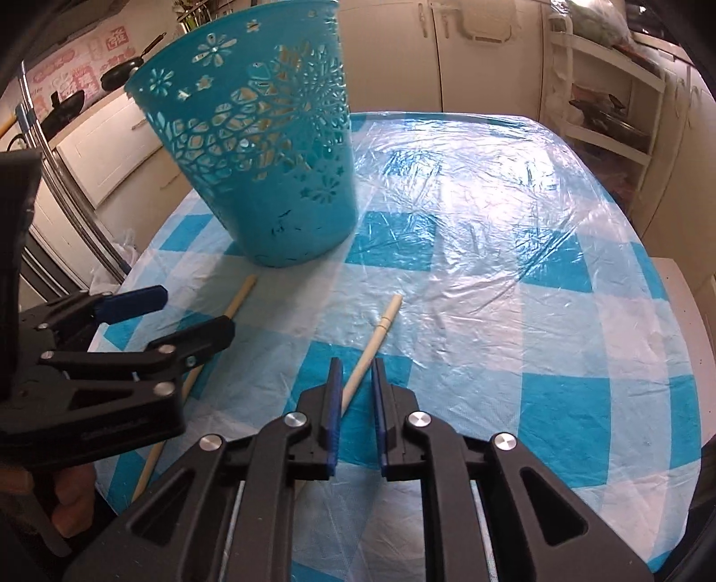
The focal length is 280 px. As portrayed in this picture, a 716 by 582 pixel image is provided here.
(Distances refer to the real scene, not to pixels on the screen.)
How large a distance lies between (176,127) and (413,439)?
0.163 meters

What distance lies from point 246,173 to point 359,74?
1013 millimetres

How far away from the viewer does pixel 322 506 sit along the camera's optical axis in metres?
0.095

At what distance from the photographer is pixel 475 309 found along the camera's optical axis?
0.140m

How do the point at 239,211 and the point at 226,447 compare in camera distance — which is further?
the point at 239,211

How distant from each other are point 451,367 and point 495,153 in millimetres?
234

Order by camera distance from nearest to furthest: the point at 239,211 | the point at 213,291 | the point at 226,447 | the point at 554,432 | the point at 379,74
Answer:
the point at 226,447, the point at 554,432, the point at 239,211, the point at 213,291, the point at 379,74

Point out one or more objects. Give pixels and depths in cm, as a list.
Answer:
- pale round handle (371, 345): 13.7 cm
- table (514, 250): 15.8 cm

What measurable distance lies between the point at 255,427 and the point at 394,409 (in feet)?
0.256

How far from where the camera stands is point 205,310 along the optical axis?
0.579ft

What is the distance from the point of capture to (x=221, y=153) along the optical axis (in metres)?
0.108

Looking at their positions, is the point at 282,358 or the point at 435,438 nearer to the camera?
the point at 435,438

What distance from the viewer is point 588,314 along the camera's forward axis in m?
0.118

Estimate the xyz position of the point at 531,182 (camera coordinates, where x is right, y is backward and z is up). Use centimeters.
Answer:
(15.7, -19.6, 10.6)

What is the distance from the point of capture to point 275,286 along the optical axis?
0.176 meters

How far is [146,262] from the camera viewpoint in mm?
234

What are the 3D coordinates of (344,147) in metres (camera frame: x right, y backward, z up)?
(-0.008, -0.146, 0.090)

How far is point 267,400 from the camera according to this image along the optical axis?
5.12 inches
